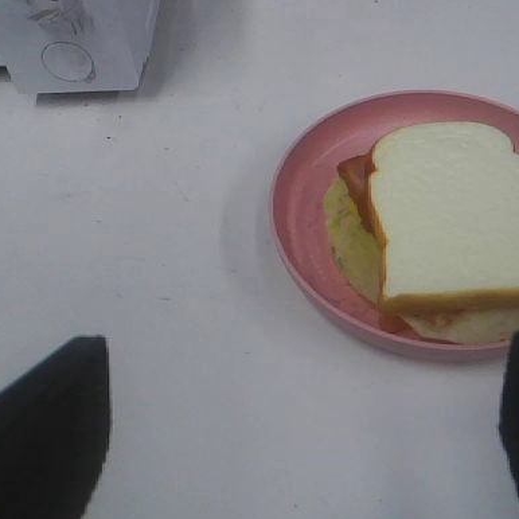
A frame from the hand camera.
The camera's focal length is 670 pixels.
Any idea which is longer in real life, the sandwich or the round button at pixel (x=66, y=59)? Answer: sandwich
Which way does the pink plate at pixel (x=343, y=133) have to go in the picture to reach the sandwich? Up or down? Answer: down
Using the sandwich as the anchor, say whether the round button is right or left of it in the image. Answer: left
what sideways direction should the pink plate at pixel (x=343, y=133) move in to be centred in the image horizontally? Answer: left
